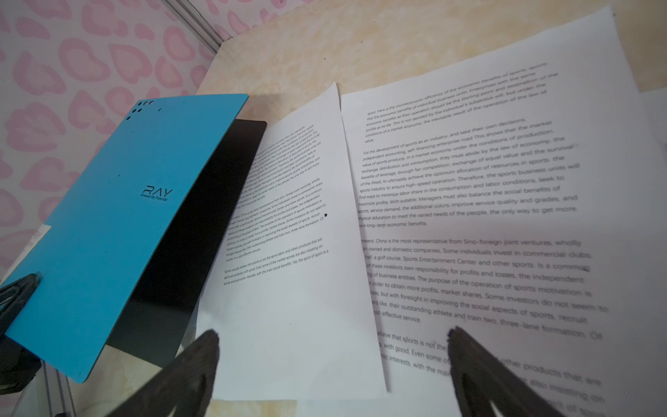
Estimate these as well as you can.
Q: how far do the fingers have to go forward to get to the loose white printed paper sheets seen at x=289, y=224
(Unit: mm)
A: It's 152mm.
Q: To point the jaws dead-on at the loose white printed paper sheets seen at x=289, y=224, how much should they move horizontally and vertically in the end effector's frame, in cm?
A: It's 4.2cm left and 3.7cm down.
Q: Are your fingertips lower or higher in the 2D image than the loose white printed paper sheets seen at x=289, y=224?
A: The fingertips are lower in the 2D image.
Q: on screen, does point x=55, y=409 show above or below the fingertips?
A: Point x=55, y=409 appears below the fingertips in the shot.
